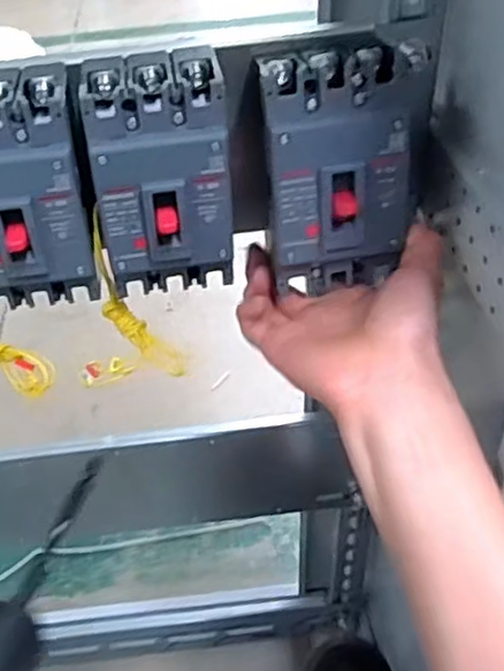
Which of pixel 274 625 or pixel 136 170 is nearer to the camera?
pixel 136 170

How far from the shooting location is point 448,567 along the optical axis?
0.341 m

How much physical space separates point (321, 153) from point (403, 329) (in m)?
0.103

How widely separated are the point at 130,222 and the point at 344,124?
0.127 meters

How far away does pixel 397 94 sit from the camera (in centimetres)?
38.8

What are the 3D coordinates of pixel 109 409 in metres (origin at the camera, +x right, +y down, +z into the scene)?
(-0.286, 0.148, 1.418)

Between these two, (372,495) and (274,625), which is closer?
(372,495)

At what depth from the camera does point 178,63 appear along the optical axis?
39.3cm

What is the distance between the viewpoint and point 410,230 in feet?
1.400

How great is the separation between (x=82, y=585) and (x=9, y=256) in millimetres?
900

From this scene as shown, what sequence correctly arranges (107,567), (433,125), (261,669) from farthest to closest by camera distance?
(107,567) > (261,669) > (433,125)

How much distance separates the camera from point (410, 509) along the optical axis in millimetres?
349

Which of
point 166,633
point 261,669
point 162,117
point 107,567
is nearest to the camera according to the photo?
point 162,117

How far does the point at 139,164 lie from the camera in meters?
0.380

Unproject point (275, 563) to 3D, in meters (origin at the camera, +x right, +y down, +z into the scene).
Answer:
(0.036, 0.373, 1.186)

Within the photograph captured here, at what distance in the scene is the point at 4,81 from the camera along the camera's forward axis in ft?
1.265

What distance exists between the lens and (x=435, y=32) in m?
0.429

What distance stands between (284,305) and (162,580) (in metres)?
0.830

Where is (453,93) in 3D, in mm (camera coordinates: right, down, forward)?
(124, -151, 462)

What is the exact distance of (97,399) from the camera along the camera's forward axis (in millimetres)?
1427

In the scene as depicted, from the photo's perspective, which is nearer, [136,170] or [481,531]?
[481,531]

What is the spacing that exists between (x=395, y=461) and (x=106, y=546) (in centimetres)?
97.4

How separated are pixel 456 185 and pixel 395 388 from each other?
0.151m
